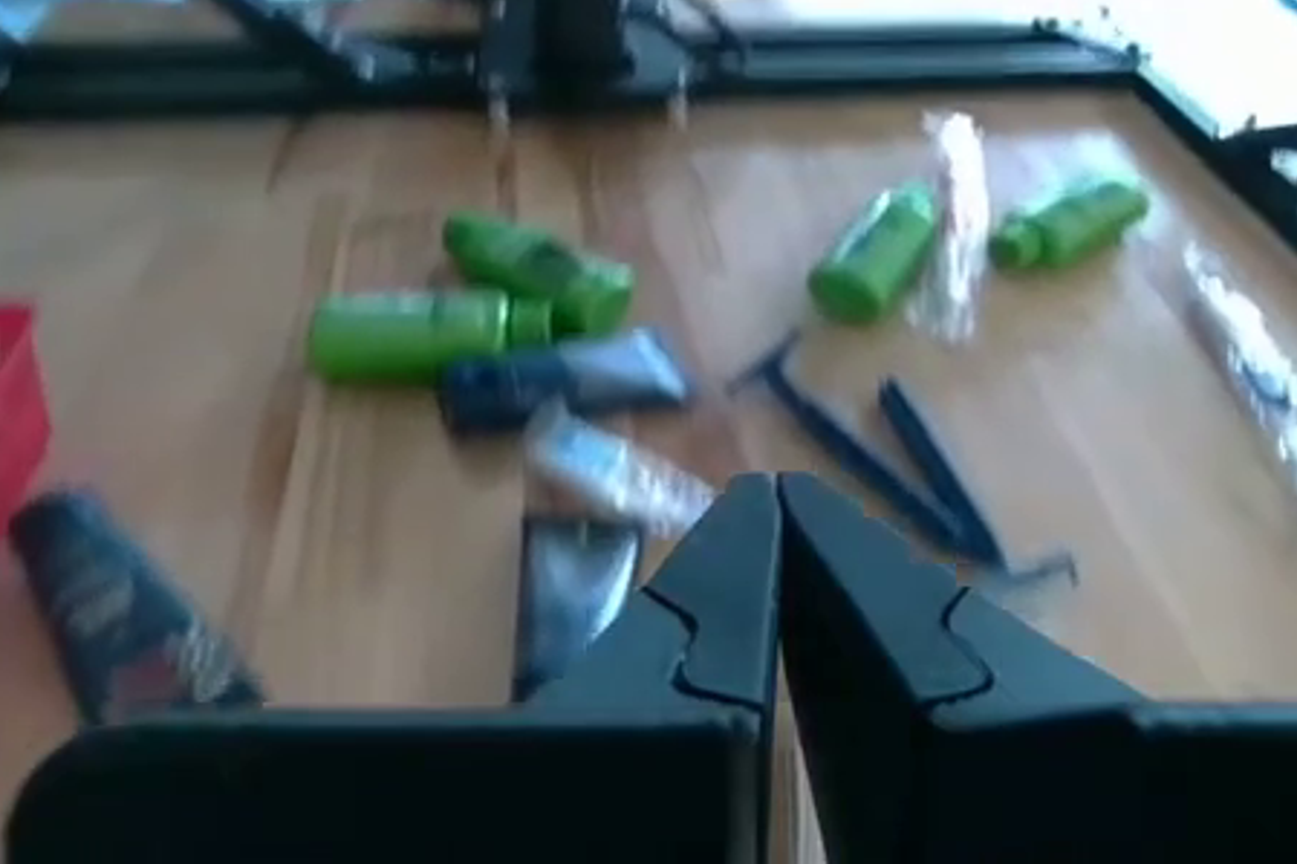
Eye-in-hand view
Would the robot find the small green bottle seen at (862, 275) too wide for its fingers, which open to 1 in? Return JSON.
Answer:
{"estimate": true}
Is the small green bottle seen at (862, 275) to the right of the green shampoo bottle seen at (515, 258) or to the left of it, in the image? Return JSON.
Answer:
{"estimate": "right"}
